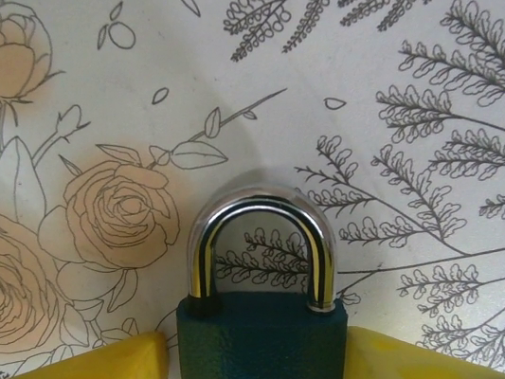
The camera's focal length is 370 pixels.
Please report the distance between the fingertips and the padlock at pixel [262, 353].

0.014 meters

